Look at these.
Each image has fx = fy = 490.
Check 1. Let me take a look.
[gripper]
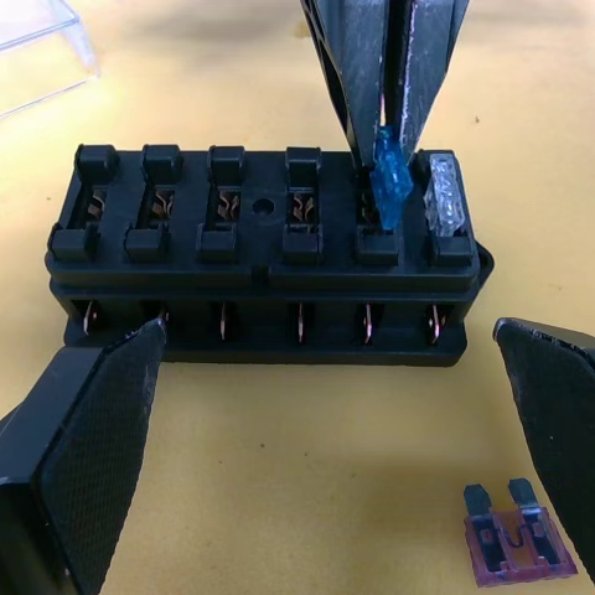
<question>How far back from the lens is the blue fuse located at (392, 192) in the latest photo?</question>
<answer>Roughly 93 millimetres</answer>
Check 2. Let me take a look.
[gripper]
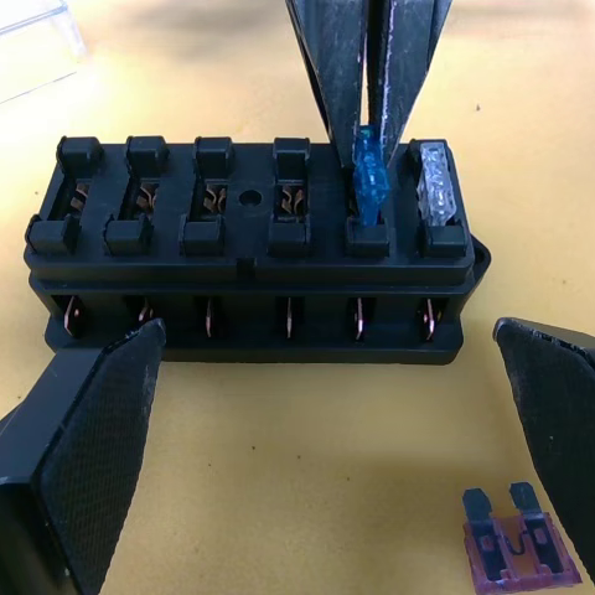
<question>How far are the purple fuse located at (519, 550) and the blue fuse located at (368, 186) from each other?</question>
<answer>Roughly 70 millimetres</answer>
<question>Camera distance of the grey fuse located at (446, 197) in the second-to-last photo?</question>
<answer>Roughly 100 millimetres</answer>
